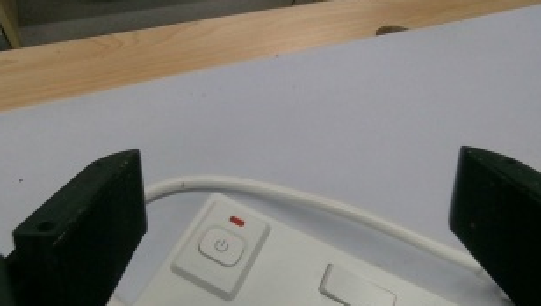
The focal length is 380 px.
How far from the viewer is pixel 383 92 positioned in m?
0.28

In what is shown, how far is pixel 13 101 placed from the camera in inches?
10.36

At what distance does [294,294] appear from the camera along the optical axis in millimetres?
154

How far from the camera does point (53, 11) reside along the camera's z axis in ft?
4.61

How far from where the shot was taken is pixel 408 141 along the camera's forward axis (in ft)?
0.83

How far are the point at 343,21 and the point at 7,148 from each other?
0.31 m

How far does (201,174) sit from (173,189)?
1.7cm

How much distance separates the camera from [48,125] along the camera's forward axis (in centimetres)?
22.6

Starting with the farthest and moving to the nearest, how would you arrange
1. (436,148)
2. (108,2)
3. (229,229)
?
(108,2) > (436,148) > (229,229)

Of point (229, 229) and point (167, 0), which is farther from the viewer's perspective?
point (167, 0)

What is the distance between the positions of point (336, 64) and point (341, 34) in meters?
0.08

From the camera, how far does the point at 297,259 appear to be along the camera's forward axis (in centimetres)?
16.4

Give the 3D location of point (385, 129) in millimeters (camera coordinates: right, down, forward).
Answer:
(77, -16, 258)

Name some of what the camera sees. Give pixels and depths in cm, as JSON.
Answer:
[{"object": "power button", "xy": [223, 247], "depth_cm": 16.0}]

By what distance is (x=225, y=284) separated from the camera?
151 mm

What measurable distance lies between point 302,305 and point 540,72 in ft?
0.99

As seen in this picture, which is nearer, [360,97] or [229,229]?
[229,229]

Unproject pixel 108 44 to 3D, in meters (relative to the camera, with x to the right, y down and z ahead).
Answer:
(-0.138, -0.092, 0.316)
